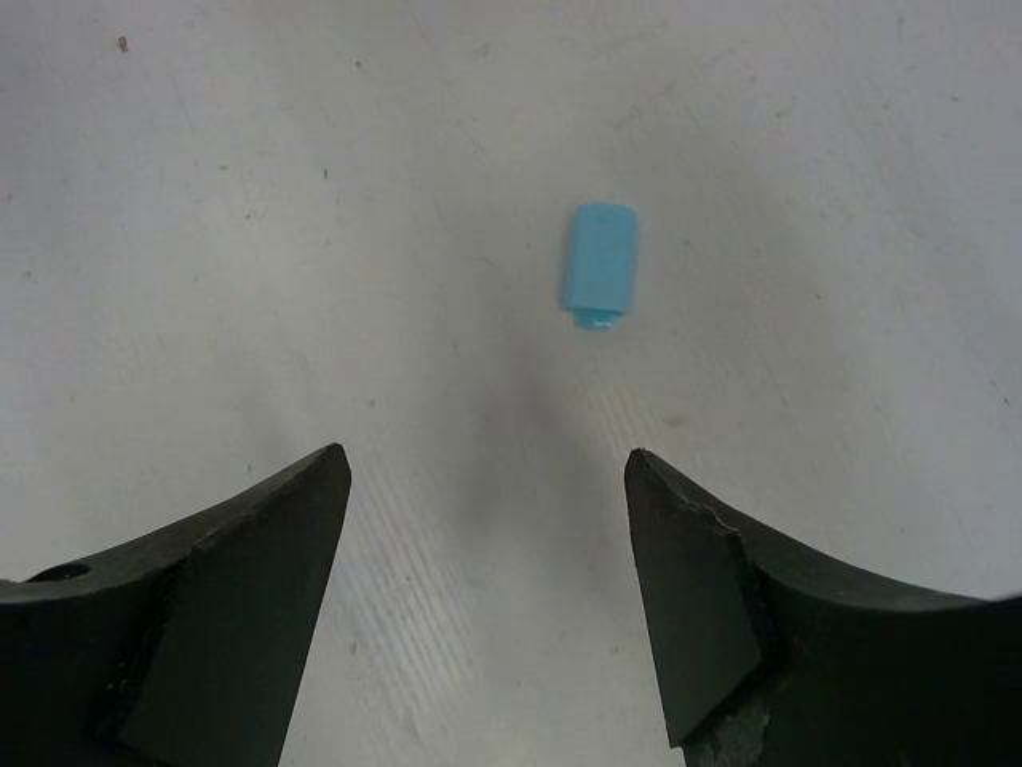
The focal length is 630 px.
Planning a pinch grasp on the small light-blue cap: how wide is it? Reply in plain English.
The breadth of the small light-blue cap is about 2.6 cm.
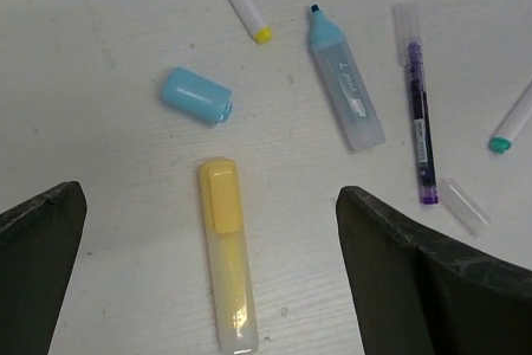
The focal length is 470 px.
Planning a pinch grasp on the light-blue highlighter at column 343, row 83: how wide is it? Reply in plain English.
The breadth of the light-blue highlighter at column 343, row 83 is about 2.5 cm.
